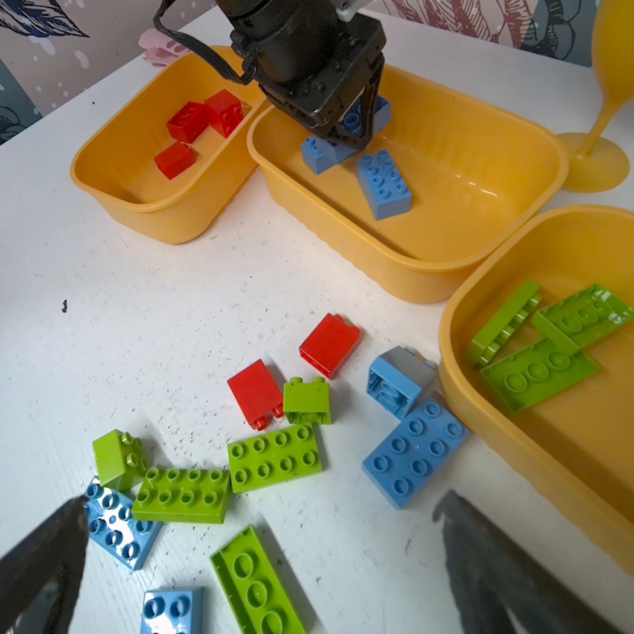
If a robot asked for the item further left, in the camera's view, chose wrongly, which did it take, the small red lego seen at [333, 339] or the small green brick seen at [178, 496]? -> The small red lego.
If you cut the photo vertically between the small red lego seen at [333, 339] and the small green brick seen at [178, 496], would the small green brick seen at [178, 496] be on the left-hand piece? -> Yes.
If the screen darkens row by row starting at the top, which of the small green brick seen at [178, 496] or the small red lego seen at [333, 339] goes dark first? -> The small red lego.
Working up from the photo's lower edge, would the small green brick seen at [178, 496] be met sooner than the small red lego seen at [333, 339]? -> Yes.
